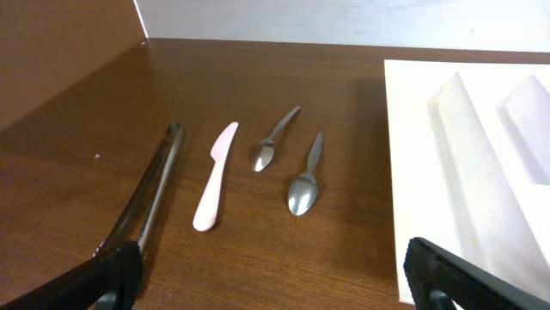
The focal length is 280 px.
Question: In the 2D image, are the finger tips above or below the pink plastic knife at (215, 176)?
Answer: below

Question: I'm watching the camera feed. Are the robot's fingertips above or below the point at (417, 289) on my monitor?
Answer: above

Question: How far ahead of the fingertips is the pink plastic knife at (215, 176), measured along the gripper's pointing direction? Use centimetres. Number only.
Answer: 19.9

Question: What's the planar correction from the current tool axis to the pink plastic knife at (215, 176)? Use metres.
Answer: left by 0.067; down by 0.086

